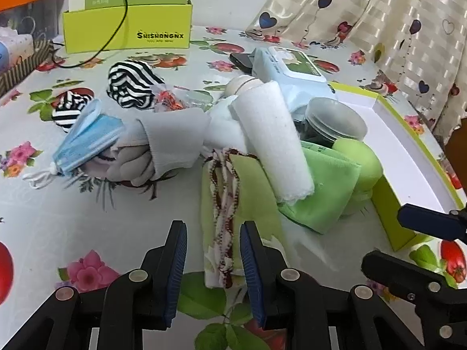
Determine the length of the white towel seen at 262,113. Use m.
Answer: 0.098 m
i need the depth for the blue face mask
Use m.
Answer: 0.219 m
To grasp the white towel seen at 262,113, what opening width is needed in m?
Answer: 0.037 m
What's the depth of the green towel seen at 335,174 in this frame in m?
Answer: 0.171 m
Using depth, how far is the white towel seen at 262,113 from the blue face mask seen at 95,131 in m?
Answer: 0.156 m
